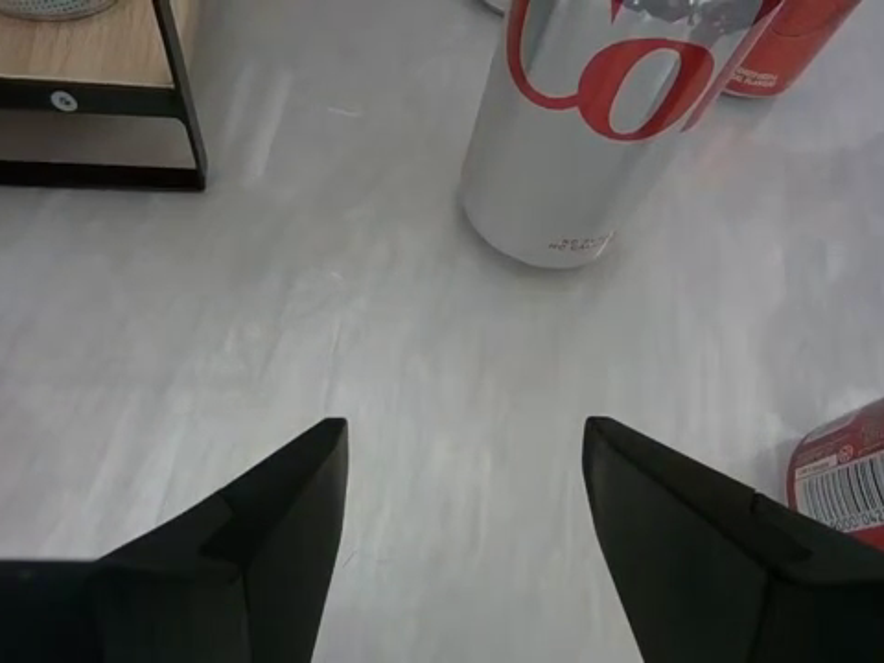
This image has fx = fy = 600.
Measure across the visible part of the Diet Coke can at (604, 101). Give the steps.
Physical span ≈ 5.6 cm
Endpoints: (504, 34), (672, 147)
Span in the image = √((672 − 504)² + (147 − 34)²) = 202 px
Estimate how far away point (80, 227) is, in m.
0.207
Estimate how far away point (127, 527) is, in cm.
16.4
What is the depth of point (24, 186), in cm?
21.1
